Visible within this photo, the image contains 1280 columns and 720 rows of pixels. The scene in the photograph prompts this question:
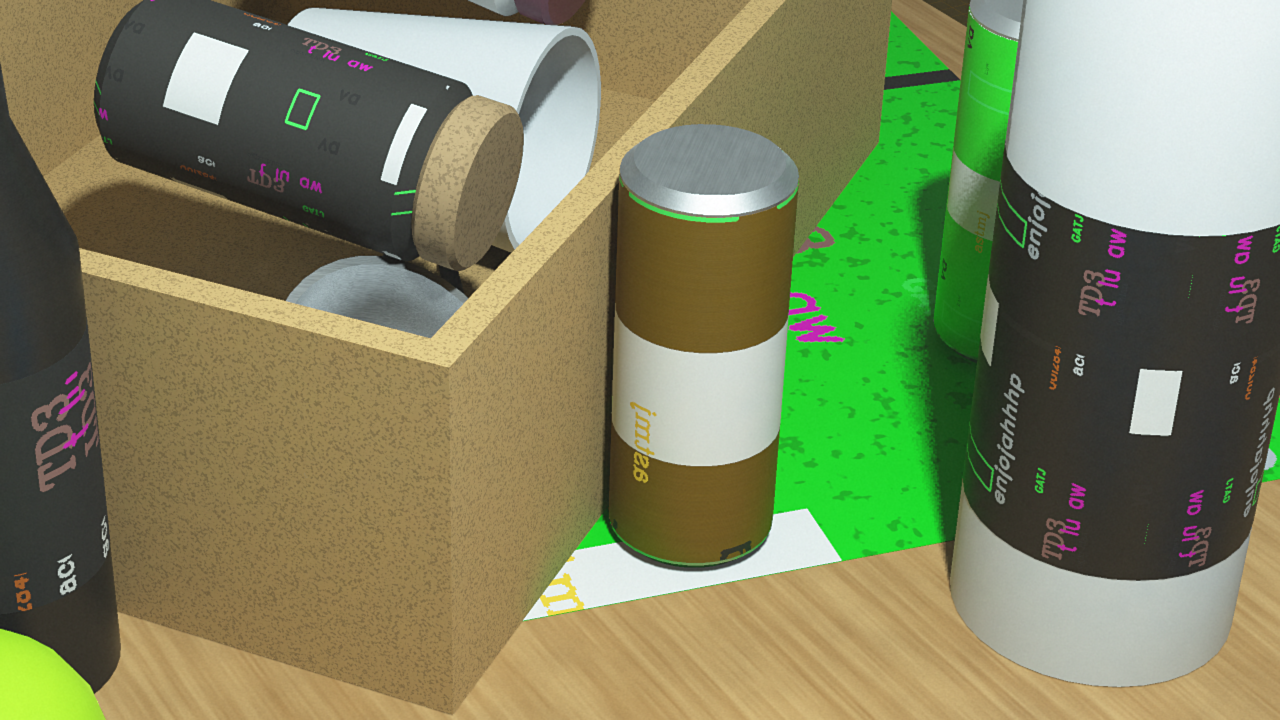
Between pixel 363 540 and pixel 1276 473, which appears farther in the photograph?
pixel 1276 473

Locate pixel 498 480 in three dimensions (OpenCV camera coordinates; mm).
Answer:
(-41, 35, 701)

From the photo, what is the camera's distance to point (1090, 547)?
0.706 m

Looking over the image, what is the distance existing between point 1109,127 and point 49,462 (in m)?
0.298

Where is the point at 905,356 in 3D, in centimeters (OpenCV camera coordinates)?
(9.6, -0.1, 88.4)

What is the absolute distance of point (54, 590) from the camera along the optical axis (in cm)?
68.4

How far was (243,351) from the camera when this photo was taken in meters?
0.673

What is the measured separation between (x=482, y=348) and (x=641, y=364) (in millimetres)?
83

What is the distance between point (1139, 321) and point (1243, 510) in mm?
85

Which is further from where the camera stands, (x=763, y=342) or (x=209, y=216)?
(x=209, y=216)

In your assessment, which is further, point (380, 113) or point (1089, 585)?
point (380, 113)

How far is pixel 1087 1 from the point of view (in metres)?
0.629

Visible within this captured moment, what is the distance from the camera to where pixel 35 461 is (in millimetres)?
660

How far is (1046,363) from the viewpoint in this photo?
68.5cm

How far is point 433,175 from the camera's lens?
0.767m

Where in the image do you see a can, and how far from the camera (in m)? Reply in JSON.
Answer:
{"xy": [700, 342], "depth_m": 0.724}

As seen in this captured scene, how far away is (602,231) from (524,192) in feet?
0.725

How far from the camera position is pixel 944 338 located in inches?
34.81
